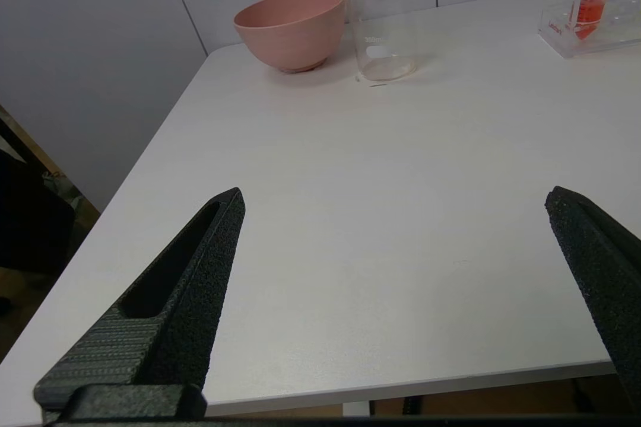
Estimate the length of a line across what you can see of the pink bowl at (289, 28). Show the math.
Physical span ≈ 12.6 cm
Edge pixels: (240, 36), (341, 36)
Span in pixels = 341 − 240 = 101 px
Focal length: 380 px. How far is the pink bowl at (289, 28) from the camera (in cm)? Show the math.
Distance = focal length × physical span ÷ span in pixels = 380 × 12.6 ÷ 101 = 47.4 cm
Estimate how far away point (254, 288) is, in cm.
27.5
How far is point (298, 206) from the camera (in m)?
0.327
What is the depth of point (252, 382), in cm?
22.7
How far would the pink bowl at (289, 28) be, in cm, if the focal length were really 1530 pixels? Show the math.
Distance = focal length × physical span ÷ span in pixels = 1530 × 12.6 ÷ 101 = 190.9 cm
